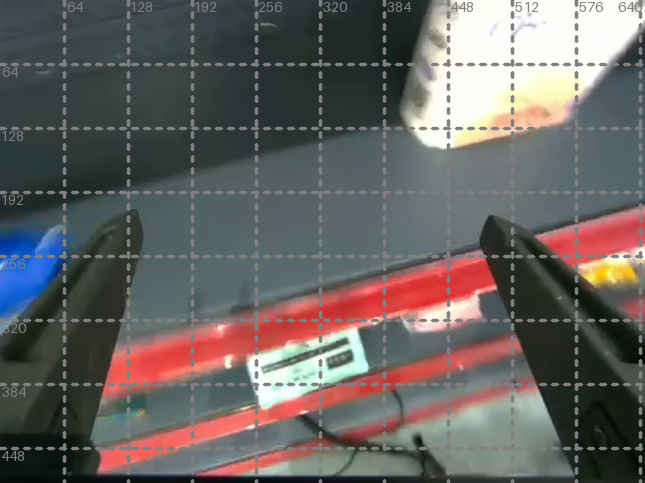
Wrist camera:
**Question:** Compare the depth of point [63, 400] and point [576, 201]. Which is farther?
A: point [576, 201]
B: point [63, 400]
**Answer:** A

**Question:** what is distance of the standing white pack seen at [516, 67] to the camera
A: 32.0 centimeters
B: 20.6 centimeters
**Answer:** A

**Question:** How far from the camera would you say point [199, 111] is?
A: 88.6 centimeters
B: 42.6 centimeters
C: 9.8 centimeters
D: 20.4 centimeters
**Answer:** B

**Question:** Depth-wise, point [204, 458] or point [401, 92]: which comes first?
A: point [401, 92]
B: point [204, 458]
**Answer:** A

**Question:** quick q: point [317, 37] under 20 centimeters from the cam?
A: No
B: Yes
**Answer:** A

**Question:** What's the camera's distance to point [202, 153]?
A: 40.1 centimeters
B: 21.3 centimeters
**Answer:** A

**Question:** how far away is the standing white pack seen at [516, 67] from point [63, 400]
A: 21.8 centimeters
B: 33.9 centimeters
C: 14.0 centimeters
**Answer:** B

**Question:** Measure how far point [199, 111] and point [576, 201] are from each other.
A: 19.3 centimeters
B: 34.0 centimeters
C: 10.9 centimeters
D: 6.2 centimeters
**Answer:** B

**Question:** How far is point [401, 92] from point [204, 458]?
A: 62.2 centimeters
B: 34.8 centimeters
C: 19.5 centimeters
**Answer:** A

